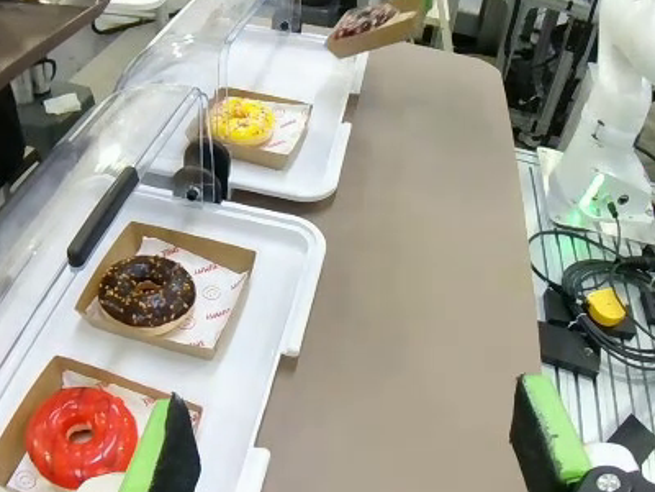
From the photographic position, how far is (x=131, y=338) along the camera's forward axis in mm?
524

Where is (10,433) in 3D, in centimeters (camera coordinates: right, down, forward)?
(-25.3, 15.4, 41.6)

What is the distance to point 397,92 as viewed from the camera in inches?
36.91

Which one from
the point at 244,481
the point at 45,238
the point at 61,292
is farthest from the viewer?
the point at 244,481

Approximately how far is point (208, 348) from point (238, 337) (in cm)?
4.6

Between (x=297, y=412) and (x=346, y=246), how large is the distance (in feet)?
0.72

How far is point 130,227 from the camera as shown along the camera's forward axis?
23.28 inches

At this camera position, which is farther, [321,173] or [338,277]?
[321,173]

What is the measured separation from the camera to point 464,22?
9.814ft

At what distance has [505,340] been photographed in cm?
60.2

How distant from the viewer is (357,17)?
81.8 centimetres

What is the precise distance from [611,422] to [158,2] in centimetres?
116.3

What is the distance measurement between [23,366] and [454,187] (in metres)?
0.56

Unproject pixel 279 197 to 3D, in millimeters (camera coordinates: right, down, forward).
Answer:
(-56, -56, 683)

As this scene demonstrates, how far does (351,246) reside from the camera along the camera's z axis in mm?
669

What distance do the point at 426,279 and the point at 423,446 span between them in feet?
0.67

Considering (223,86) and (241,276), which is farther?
(223,86)

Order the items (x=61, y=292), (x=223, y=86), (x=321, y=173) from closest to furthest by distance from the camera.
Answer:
(x=61, y=292), (x=321, y=173), (x=223, y=86)

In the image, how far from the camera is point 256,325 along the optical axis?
562 millimetres

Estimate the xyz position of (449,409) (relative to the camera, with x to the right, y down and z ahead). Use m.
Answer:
(0.114, 0.152, 0.534)

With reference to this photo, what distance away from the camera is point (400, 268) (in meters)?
0.66

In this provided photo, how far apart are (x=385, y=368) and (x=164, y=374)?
0.677ft

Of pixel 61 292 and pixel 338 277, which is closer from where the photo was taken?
pixel 61 292
